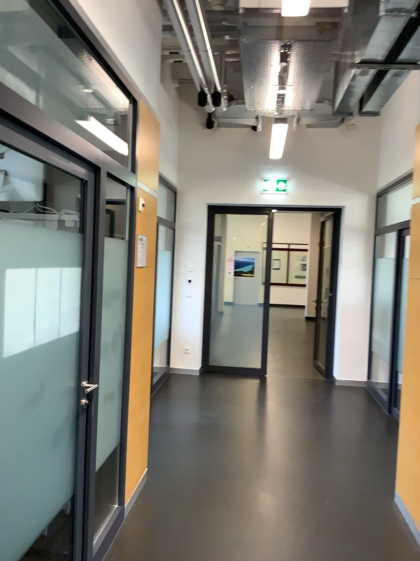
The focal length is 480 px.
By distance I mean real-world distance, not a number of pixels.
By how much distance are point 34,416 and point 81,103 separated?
2.33 m

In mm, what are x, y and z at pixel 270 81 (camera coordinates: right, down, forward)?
(523, -1721, 4117)

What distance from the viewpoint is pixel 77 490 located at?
228cm

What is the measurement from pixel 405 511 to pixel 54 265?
2.73m

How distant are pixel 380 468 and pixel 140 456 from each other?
6.50ft

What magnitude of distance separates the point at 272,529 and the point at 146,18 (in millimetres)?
3282

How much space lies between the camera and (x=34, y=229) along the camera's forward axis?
5.68 ft

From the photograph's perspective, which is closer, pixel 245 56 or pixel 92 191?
pixel 92 191

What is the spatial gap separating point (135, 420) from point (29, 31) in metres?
2.79

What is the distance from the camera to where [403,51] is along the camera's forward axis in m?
3.08

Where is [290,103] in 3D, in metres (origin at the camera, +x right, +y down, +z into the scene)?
(0.81, -1.78, 4.79)

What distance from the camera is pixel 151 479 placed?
350cm

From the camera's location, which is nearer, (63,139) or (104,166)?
(63,139)

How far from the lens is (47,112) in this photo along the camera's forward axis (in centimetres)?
325

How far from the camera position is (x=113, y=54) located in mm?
2269

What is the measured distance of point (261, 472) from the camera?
3.70 meters

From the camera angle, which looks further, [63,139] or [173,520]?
[173,520]

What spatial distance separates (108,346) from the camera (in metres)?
2.69

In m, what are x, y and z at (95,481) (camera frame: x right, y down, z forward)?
(-0.64, 1.11, 2.68)

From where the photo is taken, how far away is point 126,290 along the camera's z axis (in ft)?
9.28

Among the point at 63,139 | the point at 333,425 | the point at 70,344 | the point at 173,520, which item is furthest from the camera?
the point at 333,425

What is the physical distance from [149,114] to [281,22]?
1.00 metres

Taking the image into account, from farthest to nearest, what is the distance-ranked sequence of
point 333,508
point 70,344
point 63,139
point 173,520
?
point 333,508 > point 173,520 > point 70,344 > point 63,139
